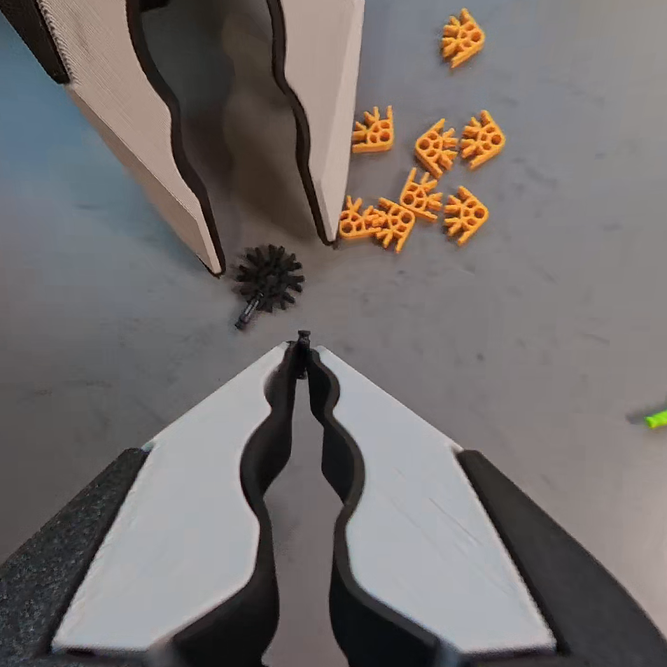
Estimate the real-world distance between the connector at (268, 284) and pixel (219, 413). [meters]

0.085 meters

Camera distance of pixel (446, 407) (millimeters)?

174 millimeters

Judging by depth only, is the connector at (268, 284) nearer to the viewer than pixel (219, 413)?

no

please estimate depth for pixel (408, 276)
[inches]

7.3 inches

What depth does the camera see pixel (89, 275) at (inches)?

7.3 inches

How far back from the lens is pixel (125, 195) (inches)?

7.6 inches

